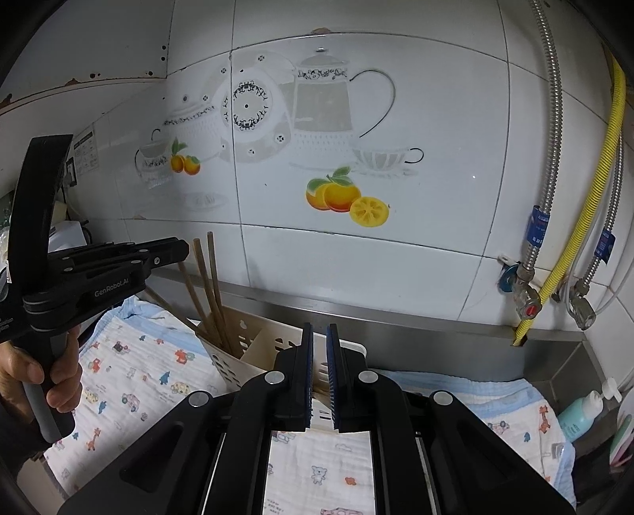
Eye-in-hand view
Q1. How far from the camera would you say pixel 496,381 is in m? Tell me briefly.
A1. Approximately 0.324m.

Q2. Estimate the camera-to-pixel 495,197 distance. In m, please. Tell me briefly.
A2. Approximately 0.218m.

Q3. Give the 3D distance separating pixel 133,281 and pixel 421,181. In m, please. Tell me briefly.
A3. I'd say 0.276m.

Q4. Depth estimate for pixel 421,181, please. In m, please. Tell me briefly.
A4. About 0.240m from the camera.

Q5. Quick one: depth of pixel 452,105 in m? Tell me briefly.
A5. Close to 0.183m.

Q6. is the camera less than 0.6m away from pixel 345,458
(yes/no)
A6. yes

